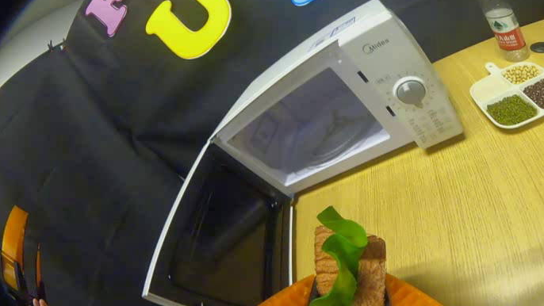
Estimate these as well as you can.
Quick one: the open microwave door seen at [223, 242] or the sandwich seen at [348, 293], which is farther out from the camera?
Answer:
open microwave door
